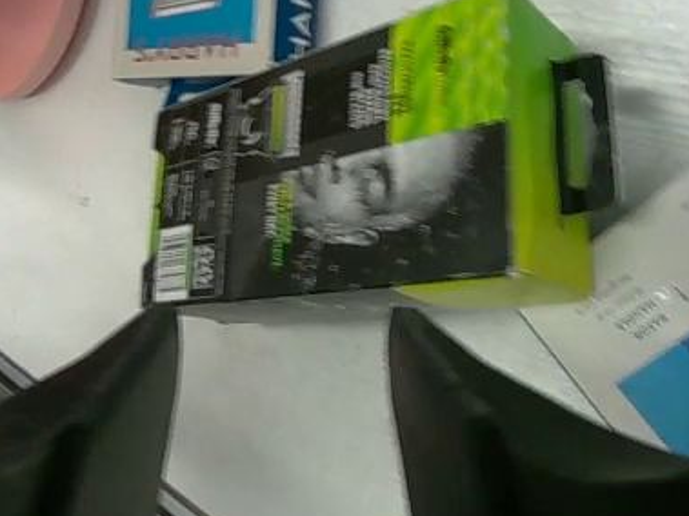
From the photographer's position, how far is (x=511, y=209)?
21.2cm

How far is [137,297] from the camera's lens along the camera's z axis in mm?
431

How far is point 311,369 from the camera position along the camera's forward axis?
361 mm

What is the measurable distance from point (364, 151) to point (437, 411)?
16.6 centimetres

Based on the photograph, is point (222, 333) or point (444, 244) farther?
point (222, 333)

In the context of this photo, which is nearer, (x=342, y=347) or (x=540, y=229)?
(x=540, y=229)

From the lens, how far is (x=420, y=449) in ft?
0.301

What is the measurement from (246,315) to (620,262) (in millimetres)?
164

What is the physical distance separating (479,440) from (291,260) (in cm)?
18.8

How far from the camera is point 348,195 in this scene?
0.826 feet

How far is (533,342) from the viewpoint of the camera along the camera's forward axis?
298 mm

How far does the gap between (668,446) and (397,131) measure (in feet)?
0.439

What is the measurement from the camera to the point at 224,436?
0.397 metres

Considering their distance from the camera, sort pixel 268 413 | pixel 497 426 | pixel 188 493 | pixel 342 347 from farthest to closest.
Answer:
pixel 188 493, pixel 268 413, pixel 342 347, pixel 497 426

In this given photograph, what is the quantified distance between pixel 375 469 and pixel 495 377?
0.837 feet

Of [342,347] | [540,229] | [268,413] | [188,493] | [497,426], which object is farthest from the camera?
[188,493]

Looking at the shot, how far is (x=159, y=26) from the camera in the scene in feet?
1.179

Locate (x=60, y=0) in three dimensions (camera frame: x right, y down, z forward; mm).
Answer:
(-172, -156, 413)

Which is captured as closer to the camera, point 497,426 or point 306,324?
point 497,426

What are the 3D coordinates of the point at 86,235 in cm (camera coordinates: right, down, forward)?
(-16.8, -1.5, 45.5)

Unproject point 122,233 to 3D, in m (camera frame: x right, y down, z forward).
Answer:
(-0.137, -0.015, 0.434)

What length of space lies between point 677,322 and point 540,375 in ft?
0.234

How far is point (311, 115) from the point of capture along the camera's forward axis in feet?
0.887
